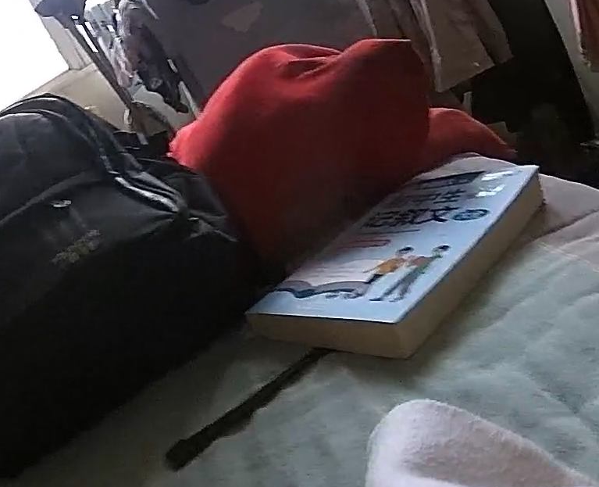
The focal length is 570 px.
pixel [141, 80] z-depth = 155.7 centimetres.
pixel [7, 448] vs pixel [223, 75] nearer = Pixel [7, 448].
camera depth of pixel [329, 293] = 48.0 centimetres.
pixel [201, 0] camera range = 154.2 centimetres.
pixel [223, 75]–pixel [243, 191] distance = 101.7 centimetres.
